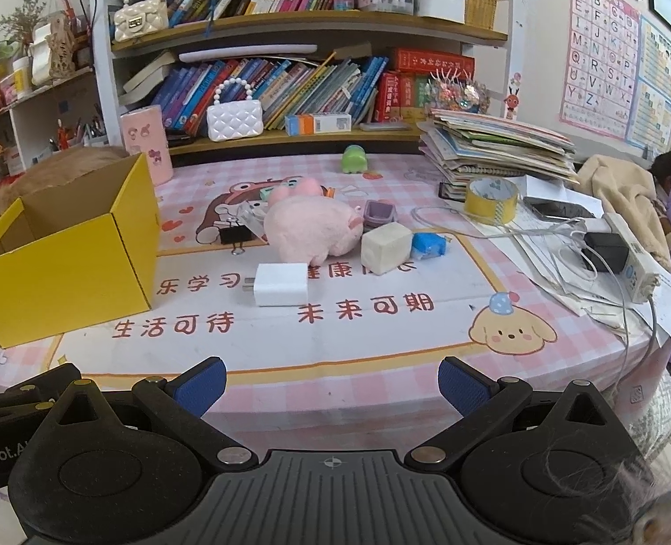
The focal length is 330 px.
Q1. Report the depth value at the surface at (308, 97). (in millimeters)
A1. Depth: 692 mm.

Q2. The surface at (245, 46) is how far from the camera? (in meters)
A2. Somewhere near 0.578 m.

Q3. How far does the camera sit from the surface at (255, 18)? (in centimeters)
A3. Somewhere near 51.6 cm.

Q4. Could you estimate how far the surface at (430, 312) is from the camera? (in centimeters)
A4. It's roughly 31.3 cm from the lens.

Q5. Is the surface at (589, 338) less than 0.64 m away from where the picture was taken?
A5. yep

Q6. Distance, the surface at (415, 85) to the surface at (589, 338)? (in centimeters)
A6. roughly 73.1 cm

